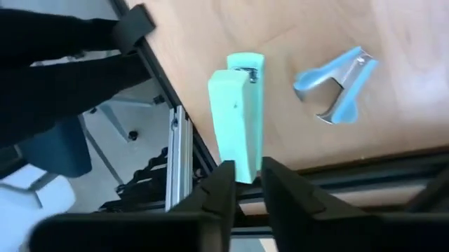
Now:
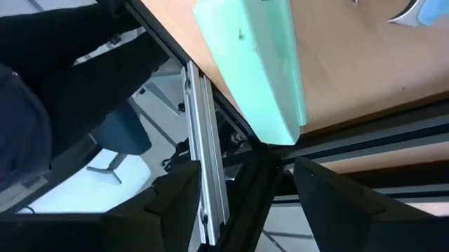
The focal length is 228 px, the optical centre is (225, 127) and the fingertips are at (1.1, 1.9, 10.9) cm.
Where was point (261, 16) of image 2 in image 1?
[248, 95]
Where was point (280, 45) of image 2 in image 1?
[254, 113]
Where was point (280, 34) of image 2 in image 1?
[255, 106]
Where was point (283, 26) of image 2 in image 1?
[257, 102]
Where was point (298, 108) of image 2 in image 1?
[257, 156]
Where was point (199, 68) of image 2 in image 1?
[186, 112]
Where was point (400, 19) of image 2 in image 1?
[323, 117]
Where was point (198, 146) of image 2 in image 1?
[176, 177]
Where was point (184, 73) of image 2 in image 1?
[173, 113]
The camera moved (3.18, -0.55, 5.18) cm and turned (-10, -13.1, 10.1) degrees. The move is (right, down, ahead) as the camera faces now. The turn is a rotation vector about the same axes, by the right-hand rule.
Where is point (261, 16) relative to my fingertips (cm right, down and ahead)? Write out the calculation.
Match in image 1: (248, 95)
Lens distortion: small
Without the rotation = (248, 95) rotated by (10, 13.1, -10.1) degrees = (295, 41)
Disparity in x = 295 - 261 = 34 px
Pixels from centre = 295 - 225 = 70 px
Depth = (focal length * move right - pixels from centre * move ahead) / disparity = (228 * 3.18 - 70 * 5.18) / 34 = (725.04 - 362.6) / 34 = 362.44 / 34 = 10.7 cm
Right of the camera = (x - centre x) * depth / focal length = (261 - 225) * 10.7 / 228 = 1.7 cm
Down from the camera = (y - centre y) * depth / focal length = (16 - 127) * 10.7 / 228 = -5.2 cm
From the fingertips = (right, down, depth) - fingertips = (1.7, -5.2, 10.7) - (1.1, 1.9, 10.9) = (0.6, -7.1, -0.2) cm
If I closed now, would that point be between the fingertips? no
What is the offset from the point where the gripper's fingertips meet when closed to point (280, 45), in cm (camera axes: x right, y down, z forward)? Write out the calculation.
Match in image 1: (254, 113)
Lens distortion: small
Without the rotation = (254, 113) rotated by (10, 13.1, -10.1) degrees = (304, 60)
Disparity in x = 304 - 280 = 24 px
Pixels from centre = 304 - 225 = 79 px
Depth = (focal length * move right - pixels from centre * move ahead) / disparity = (228 * 3.18 - 79 * 5.18) / 24 = (725.04 - 409.22) / 24 = 315.82 / 24 = 13.2 cm
Right of the camera = (x - centre x) * depth / focal length = (280 - 225) * 13.2 / 228 = 3.2 cm
Down from the camera = (y - centre y) * depth / focal length = (45 - 127) * 13.2 / 228 = -4.7 cm
From the fingertips = (right, down, depth) - fingertips = (3.2, -4.7, 13.2) - (1.1, 1.9, 10.9) = (2.1, -6.6, 2.3) cm
If I closed now, would that point be between the fingertips? no
